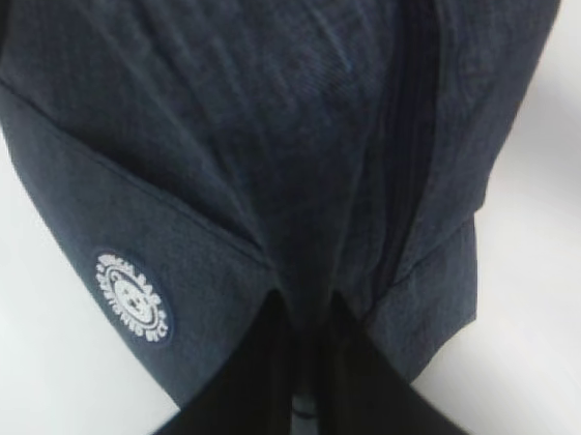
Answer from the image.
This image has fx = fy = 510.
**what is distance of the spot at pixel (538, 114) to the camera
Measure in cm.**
23.4 centimeters

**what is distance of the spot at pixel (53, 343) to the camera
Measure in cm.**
21.5 centimeters

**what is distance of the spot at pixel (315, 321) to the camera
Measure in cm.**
10.0 centimeters

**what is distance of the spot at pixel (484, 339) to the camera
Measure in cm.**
19.2 centimeters

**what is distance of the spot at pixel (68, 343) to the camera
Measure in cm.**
21.4 centimeters

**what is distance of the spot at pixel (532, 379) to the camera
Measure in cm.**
18.5 centimeters

